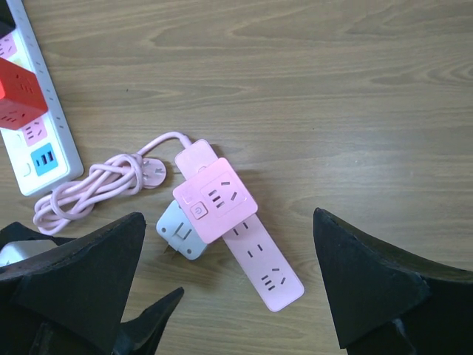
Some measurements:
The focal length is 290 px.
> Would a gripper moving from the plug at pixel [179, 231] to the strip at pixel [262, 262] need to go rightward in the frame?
Yes.
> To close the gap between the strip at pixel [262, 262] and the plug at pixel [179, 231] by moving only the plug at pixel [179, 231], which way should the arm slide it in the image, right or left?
Right.
